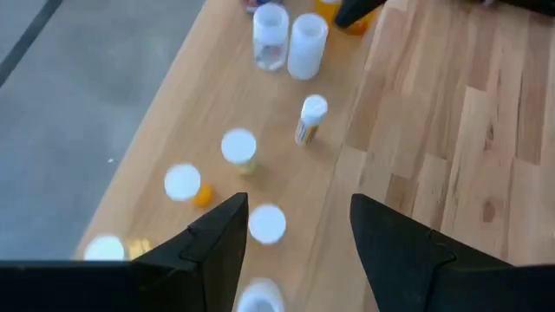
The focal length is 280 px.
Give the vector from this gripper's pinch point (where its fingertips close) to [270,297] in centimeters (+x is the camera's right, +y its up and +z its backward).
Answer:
(-1.6, -7.3, -7.5)

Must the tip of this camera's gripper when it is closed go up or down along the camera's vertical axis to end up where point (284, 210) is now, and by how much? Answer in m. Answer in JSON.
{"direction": "down", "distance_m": 0.029}

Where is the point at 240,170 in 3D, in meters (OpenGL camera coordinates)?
(-0.037, -0.011, -0.267)

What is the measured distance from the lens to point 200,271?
0.056m

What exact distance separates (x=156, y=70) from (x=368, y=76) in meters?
1.257

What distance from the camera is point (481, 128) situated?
1.478 feet

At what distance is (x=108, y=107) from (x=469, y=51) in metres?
1.447

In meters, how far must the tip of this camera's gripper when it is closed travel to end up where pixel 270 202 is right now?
0.154

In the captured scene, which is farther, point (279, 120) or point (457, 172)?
point (457, 172)

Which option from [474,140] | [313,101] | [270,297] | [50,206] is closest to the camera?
[270,297]

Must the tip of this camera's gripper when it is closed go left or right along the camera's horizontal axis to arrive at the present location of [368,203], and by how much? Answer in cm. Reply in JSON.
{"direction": "right", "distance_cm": 2.0}

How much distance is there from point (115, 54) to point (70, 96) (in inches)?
12.00

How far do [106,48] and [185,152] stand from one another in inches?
60.47

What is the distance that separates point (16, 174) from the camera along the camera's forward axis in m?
1.247

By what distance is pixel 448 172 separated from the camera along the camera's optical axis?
429 mm

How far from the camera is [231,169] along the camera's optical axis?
269 mm

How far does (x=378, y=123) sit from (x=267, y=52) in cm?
24.6

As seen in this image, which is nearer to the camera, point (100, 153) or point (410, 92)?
point (410, 92)

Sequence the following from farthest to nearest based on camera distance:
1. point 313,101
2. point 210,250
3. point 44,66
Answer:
1. point 44,66
2. point 313,101
3. point 210,250

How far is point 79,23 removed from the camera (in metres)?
1.486

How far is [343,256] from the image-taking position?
1.278 feet

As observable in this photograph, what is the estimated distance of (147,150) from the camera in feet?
0.893

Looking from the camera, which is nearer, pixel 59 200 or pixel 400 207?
pixel 400 207

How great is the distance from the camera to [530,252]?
398mm

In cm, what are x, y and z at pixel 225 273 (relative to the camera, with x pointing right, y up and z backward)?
(-1.4, -3.0, -7.3)

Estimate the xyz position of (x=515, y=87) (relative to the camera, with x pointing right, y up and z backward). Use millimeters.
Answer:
(403, 120, -474)

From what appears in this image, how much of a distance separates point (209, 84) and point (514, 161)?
47.2 cm
